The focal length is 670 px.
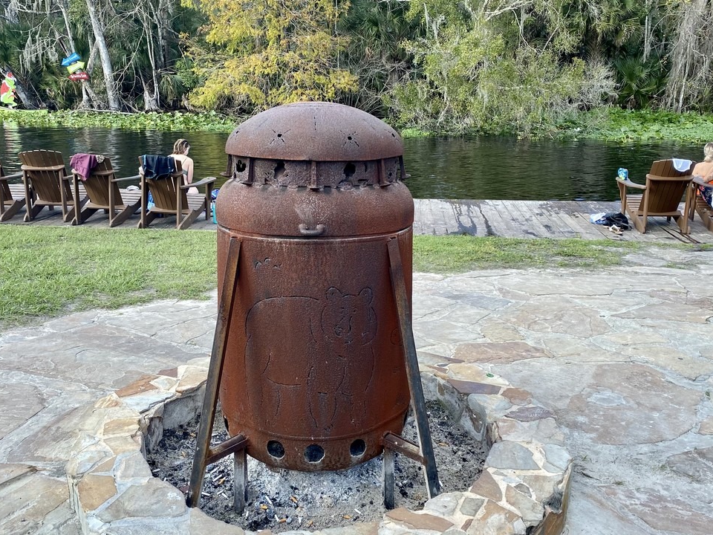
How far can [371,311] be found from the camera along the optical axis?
2.47m

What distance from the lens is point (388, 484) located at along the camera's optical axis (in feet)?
8.77

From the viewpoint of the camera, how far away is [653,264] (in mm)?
6756

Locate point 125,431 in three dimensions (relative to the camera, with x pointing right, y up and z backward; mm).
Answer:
(-950, -674, -2742)

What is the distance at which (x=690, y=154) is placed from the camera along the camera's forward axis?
61.7 feet

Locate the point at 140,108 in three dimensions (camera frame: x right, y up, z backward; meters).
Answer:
(-10.22, 7.54, -31.55)

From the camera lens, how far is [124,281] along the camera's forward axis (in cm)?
580

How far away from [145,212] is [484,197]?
21.0ft

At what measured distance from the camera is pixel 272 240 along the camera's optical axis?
2.37m

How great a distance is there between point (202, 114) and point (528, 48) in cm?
1412

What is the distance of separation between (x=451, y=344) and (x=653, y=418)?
1362 millimetres

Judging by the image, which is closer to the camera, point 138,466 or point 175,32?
point 138,466

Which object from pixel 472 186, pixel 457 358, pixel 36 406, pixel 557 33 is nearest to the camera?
pixel 36 406

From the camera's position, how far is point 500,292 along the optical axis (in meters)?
5.71

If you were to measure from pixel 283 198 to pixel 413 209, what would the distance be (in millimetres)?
517

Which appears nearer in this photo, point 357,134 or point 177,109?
point 357,134

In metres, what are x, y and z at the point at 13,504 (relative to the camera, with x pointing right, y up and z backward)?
(-1.34, -0.93, -2.61)

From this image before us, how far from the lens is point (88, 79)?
100ft

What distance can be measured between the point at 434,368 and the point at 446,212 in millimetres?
6294

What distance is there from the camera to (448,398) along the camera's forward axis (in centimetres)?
336

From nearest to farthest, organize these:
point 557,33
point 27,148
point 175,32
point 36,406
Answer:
point 36,406 → point 27,148 → point 557,33 → point 175,32

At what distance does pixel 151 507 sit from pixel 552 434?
5.27ft

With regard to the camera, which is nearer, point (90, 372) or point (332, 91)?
point (90, 372)
